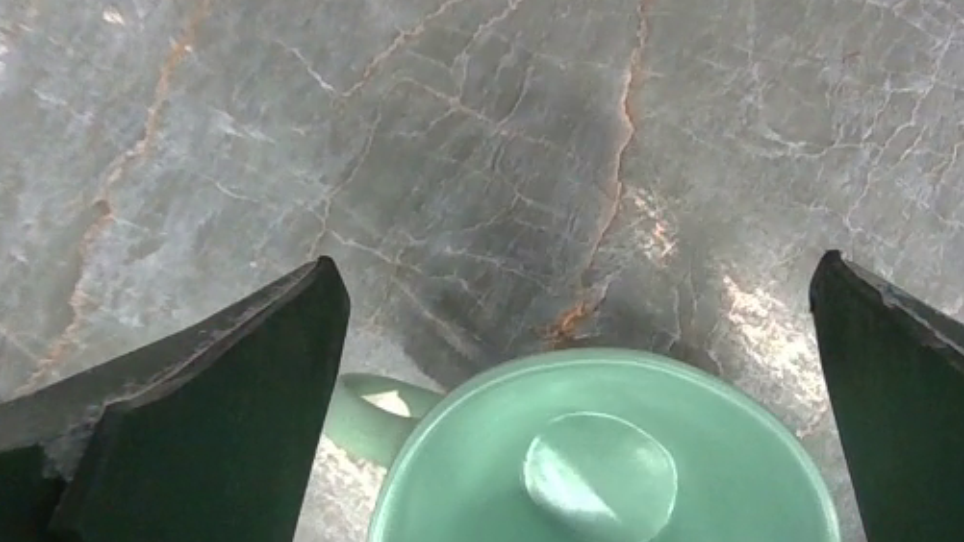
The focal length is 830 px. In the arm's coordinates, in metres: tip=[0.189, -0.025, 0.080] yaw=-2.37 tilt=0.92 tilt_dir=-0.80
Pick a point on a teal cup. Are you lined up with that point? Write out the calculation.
Teal cup: pixel (605, 508)
Where the gripper would land if it went straight down: (578, 255)
Gap right in the image ≈ 0.007 m
Gap up in the image ≈ -0.068 m
Image right, in the arm's axes = (cos(yaw), sin(yaw)) = (cos(-2.37), sin(-2.37)) = (-0.717, -0.697)
Image up, in the arm's axes = (-sin(yaw), cos(yaw)) = (0.697, -0.717)
Move = gap right × image right + gap up × image up = 0.007 × (-0.717, -0.697) + (-0.068) × (0.697, -0.717) = (-0.052, 0.044) m
Goal = tip + move = (0.189, -0.025) + (-0.052, 0.044) = (0.137, 0.019) m
Distance to move = √((-0.052)² + 0.044²) = 0.068 m
Lined up (within 0.02 m)? 0.068 ≥ 0.02, so no
